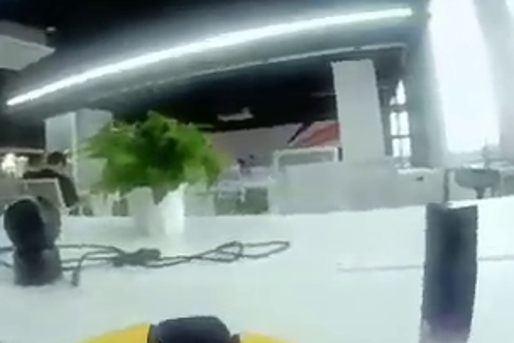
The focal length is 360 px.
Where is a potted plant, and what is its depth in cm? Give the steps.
Location: (156, 156)
Edges: (124, 195), (195, 127)
Apparent size = √((195 − 124)² + (195 − 127)²) = 98 px
Actual size ≈ 24.0 cm
Distance = focal length × actual size ÷ apparent size = 360 × 24.0 ÷ 98 = 88.2 cm
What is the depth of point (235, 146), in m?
4.860
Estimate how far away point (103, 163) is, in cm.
86.1
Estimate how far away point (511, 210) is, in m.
0.626
